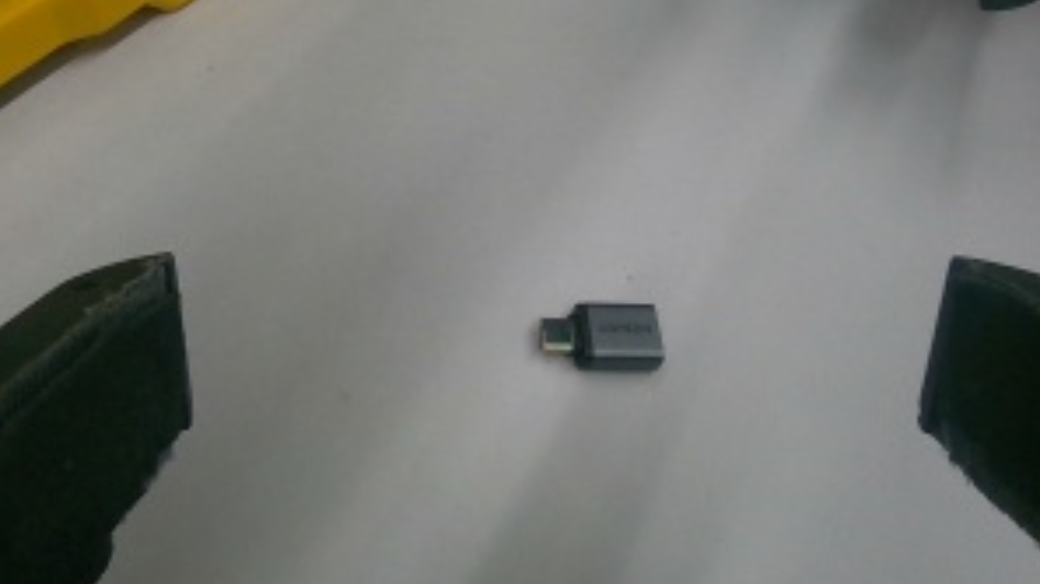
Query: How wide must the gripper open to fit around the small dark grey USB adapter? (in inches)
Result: ~0.6 inches
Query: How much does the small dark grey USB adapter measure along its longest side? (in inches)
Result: ~1.1 inches
